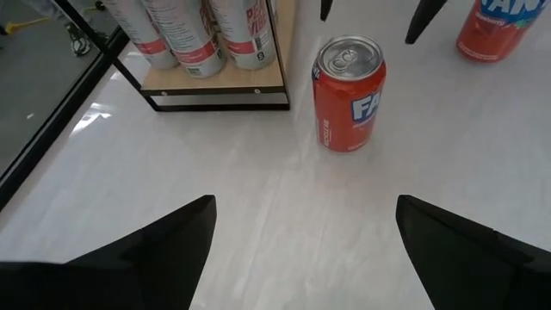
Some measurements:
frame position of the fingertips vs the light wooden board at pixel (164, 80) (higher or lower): lower
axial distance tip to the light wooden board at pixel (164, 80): 0.281 meters
